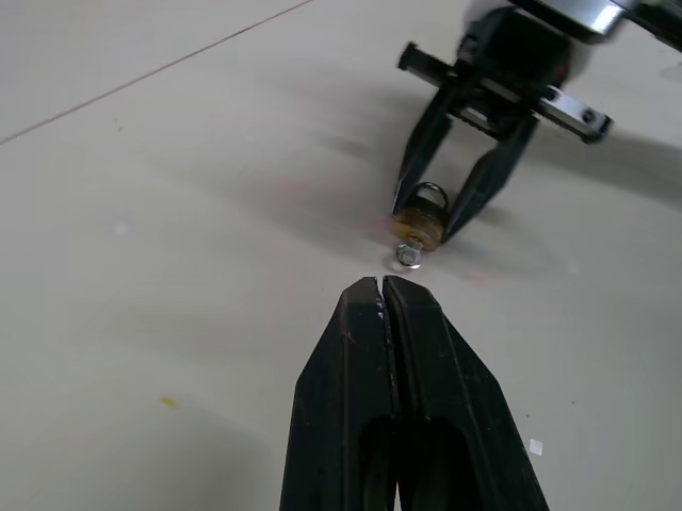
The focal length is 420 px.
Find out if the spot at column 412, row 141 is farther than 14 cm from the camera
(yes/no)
yes
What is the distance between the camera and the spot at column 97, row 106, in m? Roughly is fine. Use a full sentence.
From the lens, the spot at column 97, row 106 is about 0.25 m away.
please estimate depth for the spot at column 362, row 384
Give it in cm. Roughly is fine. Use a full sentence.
The estimated depth of the spot at column 362, row 384 from the camera is 6 cm.
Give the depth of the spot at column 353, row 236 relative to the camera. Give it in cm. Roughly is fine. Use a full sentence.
The z-distance from the camera to the spot at column 353, row 236 is 20 cm.
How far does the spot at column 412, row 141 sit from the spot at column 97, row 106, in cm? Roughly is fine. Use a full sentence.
A string stretched from the spot at column 97, row 106 to the spot at column 412, row 141 would measure 19 cm.
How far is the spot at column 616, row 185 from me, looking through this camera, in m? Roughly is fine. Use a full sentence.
The spot at column 616, row 185 appears at a camera distance of 0.24 m.
